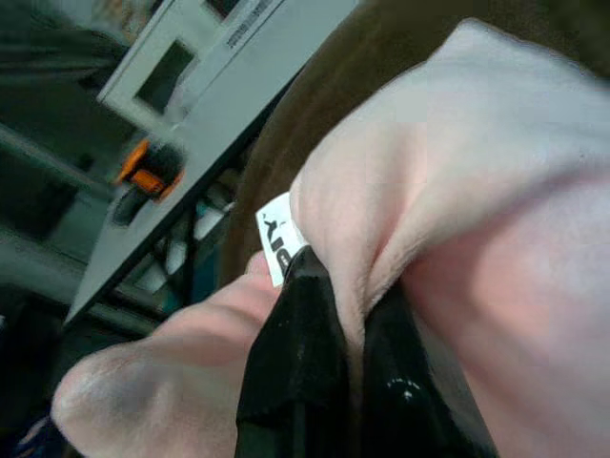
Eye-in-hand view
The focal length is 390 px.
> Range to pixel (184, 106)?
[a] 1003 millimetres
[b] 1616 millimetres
a
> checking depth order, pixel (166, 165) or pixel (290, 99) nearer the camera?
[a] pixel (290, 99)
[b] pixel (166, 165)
a
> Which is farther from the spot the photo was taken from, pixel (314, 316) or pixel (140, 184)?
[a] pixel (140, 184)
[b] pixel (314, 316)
a
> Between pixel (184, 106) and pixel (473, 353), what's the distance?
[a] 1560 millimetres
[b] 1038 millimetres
b
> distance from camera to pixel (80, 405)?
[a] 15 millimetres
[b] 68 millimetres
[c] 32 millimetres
b
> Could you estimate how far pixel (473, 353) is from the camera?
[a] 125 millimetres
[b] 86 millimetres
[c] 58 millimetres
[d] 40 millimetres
b
